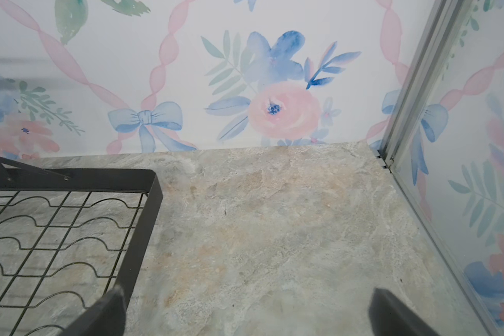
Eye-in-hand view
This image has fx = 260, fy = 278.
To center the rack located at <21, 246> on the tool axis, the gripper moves 33.2 centimetres left and 19.7 centimetres down.
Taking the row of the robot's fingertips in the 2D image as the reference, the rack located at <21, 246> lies above it.
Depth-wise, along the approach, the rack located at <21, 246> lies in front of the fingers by 22.8 centimetres.
